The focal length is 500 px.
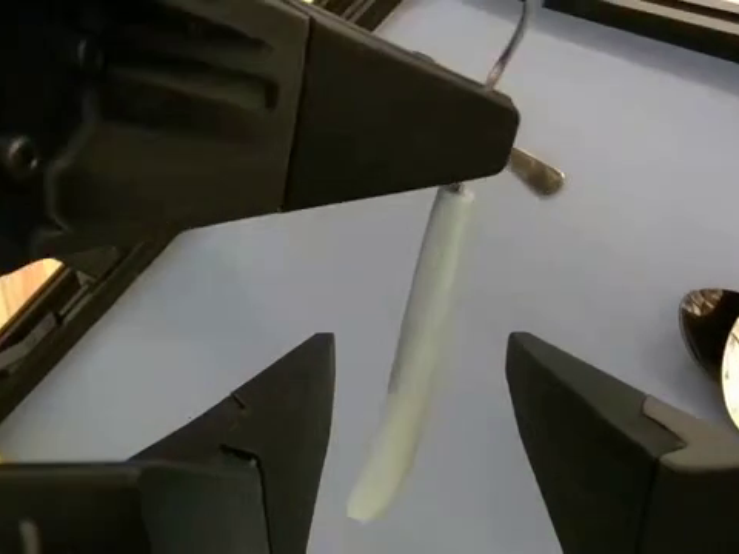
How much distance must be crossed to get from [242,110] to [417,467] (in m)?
0.22

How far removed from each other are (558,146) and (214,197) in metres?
0.27

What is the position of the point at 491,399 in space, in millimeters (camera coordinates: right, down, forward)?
(62, 62, 253)

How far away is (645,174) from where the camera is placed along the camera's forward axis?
0.868 ft

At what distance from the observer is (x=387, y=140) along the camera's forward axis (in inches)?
3.08

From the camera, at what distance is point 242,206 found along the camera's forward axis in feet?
0.26

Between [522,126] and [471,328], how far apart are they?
0.14 m

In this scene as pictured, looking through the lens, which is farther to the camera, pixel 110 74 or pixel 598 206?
pixel 598 206

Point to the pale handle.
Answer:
(419, 339)

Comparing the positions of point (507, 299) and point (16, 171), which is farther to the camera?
point (507, 299)

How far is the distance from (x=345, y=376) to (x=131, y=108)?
0.24 meters

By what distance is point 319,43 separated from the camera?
70 mm

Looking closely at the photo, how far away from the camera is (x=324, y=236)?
36.0 cm

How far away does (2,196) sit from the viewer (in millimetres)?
63

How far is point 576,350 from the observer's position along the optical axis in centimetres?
24.3

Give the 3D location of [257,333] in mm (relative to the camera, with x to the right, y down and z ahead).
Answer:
(-77, 39, 349)

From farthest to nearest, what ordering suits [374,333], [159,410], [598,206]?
[159,410]
[374,333]
[598,206]

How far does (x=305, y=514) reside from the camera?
0.08 meters
